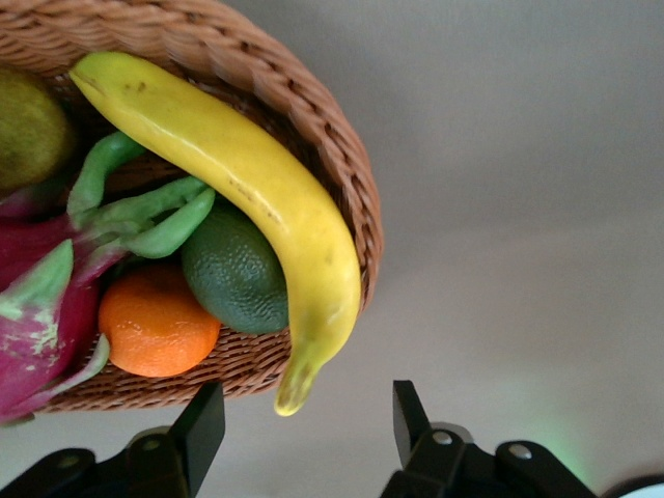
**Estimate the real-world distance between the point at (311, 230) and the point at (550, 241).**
Roughly 0.200 m.

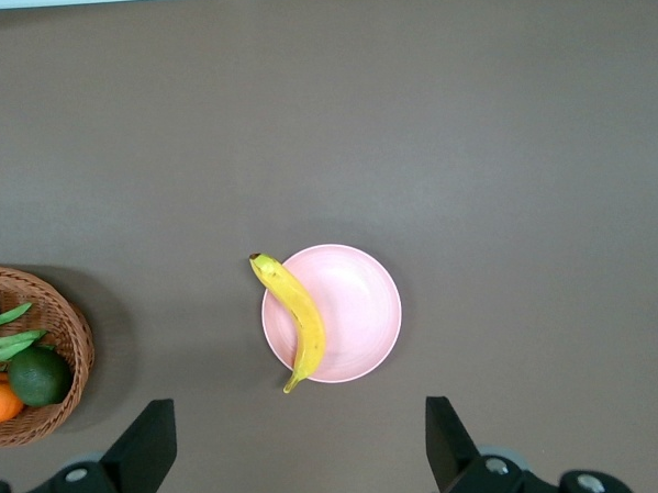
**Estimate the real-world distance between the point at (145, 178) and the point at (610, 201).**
Roughly 0.679 m.

